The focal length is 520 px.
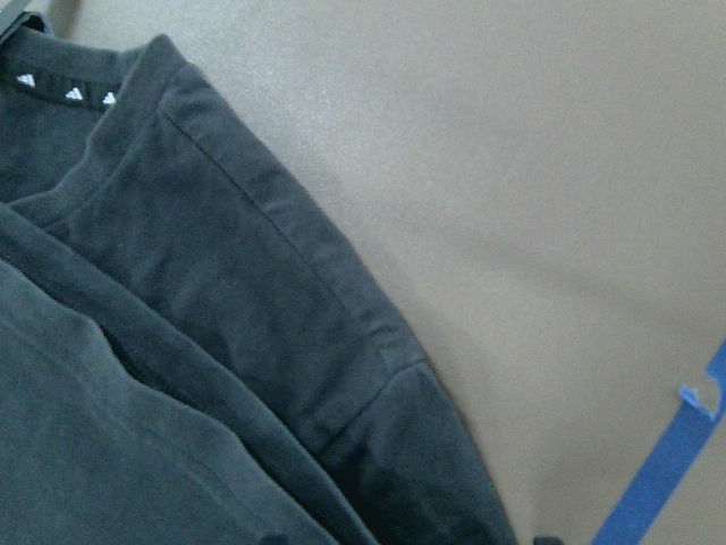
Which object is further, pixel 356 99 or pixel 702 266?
pixel 356 99

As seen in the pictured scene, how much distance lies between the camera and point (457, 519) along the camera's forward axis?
150 millimetres

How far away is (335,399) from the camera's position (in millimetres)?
162

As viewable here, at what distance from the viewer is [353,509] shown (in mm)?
157

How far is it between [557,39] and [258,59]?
0.104m

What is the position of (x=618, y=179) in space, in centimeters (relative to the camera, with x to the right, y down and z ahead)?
(7.6, -2.7, 15.7)

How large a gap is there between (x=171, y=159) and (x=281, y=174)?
0.139ft

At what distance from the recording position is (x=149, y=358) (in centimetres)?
17.9

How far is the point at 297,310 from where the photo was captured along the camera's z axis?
0.553 feet

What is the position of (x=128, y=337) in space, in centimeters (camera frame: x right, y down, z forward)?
(-8.2, 2.3, 18.2)

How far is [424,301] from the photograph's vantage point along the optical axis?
16.4cm

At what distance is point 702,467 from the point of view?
0.460ft

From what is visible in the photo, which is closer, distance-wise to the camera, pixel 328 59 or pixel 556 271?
pixel 556 271

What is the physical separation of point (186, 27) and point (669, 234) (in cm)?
18.5

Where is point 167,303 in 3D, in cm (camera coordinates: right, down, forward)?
(-6.8, 1.1, 18.2)

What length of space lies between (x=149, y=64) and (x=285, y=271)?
0.091 meters

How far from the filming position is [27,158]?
0.682 feet

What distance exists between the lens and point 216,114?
18.2cm

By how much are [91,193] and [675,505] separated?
8.45 inches

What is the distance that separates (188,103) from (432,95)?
3.34 inches
